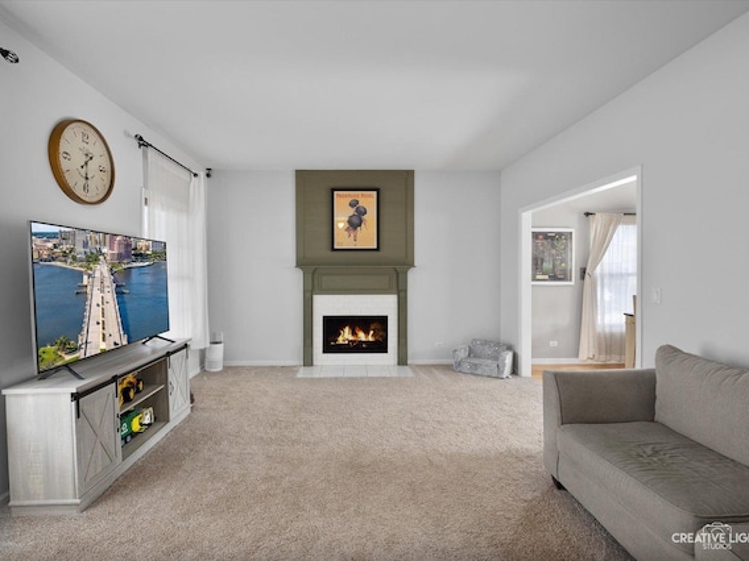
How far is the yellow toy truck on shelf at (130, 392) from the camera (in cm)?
305.9
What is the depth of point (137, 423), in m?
3.023
